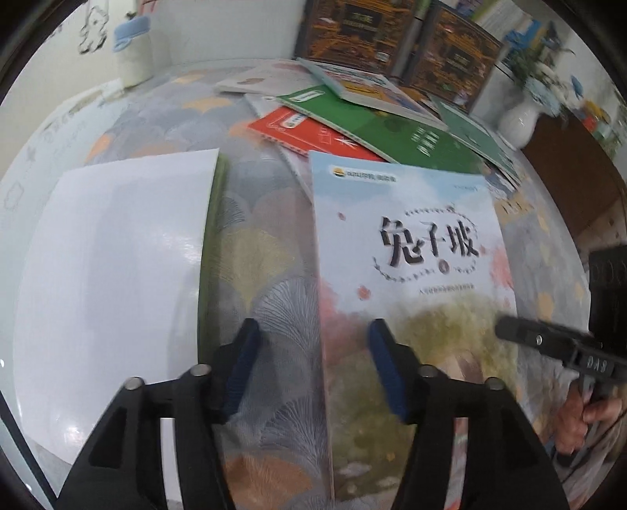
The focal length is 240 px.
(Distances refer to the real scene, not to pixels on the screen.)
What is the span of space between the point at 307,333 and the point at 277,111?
19.2cm

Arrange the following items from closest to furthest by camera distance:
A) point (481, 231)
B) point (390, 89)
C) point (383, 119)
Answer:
point (481, 231), point (383, 119), point (390, 89)

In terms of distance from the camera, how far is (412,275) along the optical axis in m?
0.144

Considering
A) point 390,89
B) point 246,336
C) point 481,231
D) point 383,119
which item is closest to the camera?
point 246,336

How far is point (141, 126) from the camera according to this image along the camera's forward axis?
0.178m

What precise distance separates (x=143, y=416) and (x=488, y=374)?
0.201 metres

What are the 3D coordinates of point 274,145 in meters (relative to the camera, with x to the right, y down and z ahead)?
(-0.031, -0.099, 0.188)

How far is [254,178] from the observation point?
0.167 meters

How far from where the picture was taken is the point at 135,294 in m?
0.099

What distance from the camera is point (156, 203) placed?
12.5 centimetres

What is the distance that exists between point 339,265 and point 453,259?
0.290ft

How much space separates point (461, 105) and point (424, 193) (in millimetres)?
462

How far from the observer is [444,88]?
14.25 inches

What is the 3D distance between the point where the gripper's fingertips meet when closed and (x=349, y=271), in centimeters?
3.7

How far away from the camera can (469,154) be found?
23.3 cm

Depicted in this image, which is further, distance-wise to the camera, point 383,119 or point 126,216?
point 383,119

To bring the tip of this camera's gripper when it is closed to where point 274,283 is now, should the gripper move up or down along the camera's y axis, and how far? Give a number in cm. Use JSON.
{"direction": "up", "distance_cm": 2.2}

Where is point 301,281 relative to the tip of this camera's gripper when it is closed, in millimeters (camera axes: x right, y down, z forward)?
(-5, -23, 8)

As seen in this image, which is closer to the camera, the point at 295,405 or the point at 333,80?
the point at 295,405

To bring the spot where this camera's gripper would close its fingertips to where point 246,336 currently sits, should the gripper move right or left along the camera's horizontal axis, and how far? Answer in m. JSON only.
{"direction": "left", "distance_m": 0.028}

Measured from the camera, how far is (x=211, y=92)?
22.9cm

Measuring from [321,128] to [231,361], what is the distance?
0.629 ft

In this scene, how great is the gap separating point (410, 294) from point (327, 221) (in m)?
0.069

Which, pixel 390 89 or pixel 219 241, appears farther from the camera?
pixel 390 89

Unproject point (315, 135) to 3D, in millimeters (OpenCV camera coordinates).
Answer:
(3, -106, 183)

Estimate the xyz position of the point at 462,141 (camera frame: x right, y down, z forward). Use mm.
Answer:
(207, -164, 254)

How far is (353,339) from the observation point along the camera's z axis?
0.403 feet
